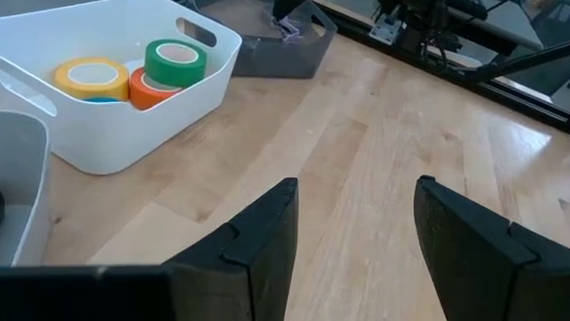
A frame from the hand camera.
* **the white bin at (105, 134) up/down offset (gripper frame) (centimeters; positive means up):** -3.9
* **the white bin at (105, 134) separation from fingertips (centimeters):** 22.9
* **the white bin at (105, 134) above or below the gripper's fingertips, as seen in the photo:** above
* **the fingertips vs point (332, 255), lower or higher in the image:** higher
